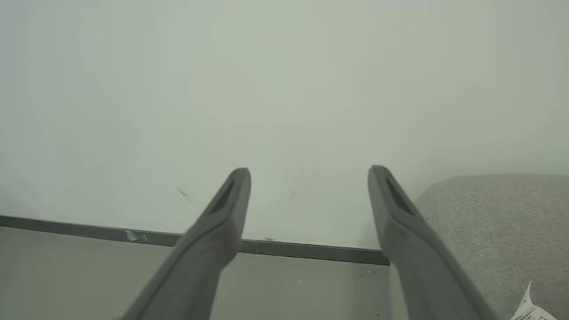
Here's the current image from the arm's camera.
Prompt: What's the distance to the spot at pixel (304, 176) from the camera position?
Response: 59.4 cm

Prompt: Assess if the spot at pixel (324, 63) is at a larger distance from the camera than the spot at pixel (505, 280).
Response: Yes

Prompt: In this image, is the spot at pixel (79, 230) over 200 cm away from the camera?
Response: No

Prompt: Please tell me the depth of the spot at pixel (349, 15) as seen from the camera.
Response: 42.7 cm

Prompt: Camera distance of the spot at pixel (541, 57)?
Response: 39.4 cm

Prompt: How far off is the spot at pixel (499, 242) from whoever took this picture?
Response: 28.1 cm

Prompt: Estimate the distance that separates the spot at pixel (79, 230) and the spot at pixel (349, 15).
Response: 89.7 cm

